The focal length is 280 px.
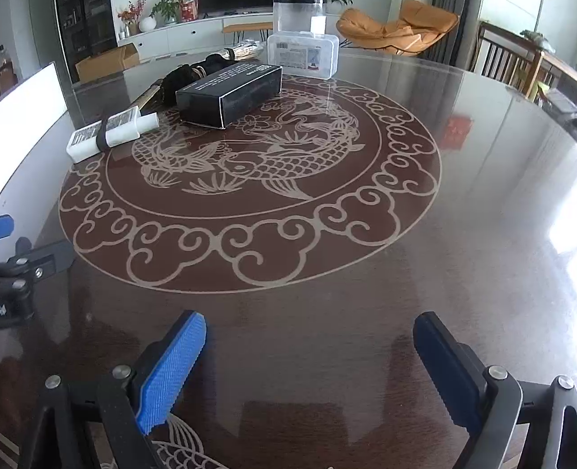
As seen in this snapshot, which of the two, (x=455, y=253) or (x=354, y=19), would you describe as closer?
(x=455, y=253)

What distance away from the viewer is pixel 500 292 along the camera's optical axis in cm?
12.2

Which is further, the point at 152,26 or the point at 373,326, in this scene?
the point at 152,26

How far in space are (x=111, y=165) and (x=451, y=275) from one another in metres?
0.27

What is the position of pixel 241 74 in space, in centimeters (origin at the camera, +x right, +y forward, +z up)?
(-4.8, 23.3, 15.5)

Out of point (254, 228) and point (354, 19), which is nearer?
point (254, 228)

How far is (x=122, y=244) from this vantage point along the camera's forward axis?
0.15 m

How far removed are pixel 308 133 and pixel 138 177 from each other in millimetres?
142

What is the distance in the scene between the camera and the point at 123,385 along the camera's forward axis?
0.199ft

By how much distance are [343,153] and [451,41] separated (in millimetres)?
2583

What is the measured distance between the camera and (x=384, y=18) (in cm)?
200.3

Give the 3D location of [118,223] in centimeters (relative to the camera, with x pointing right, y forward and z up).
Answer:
(-11.3, 15.7, 0.7)

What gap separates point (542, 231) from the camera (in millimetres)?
151

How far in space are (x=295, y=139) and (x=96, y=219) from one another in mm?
164

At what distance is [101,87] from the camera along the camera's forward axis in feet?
1.26

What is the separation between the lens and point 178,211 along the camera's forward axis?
163 millimetres

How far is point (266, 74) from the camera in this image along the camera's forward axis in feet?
0.77

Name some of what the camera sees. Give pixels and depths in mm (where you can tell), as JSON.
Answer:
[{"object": "clear plastic case", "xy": [303, 53]}, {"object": "carved fish medallion", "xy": [254, 163], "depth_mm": 192}, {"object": "clear jar", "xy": [298, 13]}, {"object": "dark band", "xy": [102, 135]}, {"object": "black box", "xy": [231, 94], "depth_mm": 206}, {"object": "round dark table", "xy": [459, 253], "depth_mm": 141}]
